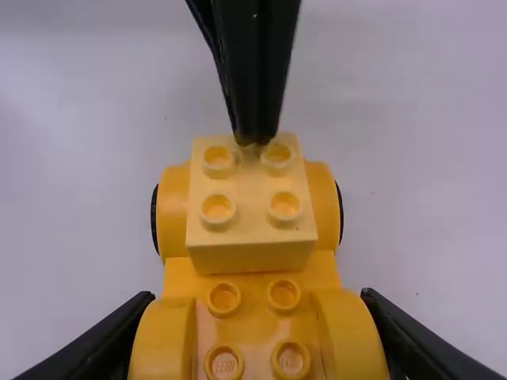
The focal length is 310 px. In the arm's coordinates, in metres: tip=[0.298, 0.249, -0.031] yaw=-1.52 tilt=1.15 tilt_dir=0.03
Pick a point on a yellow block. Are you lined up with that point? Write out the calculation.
Yellow block: at (250, 221)
Where the gripper would land if lowered straight down: (256, 307)
Error right in the image ≈ -0.001 m
Error up in the image ≈ 0.012 m
Image right, in the arm's axes = (cos(yaw), sin(yaw)) = (cos(-1.52), sin(-1.52)) = (0.051, -0.999)
Image up, in the arm's axes = (-sin(yaw), cos(yaw)) = (0.999, 0.051)
Move = error right · image right + error up · image up = -0.001 · (0.051, -0.999) + 0.012 · (0.999, 0.051) = (0.012, 0.002) m
New position = tip + move = (0.298, 0.249) + (0.012, 0.002) = (0.310, 0.251) m
Distance to move = √(0.012² + 0.002²) = 0.012 m
Lined up (within 0.02 m)? 0.012 < 0.02, so yes
